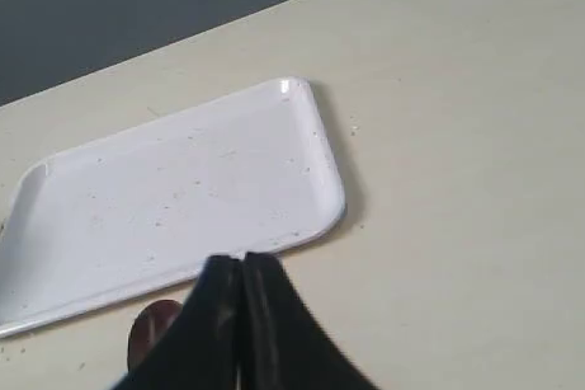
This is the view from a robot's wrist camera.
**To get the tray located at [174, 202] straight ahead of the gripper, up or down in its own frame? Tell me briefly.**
Move down.

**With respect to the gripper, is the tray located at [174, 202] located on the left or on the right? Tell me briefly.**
Confirmed: left.

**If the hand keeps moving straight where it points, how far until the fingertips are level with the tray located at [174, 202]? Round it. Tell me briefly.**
About 30 cm.

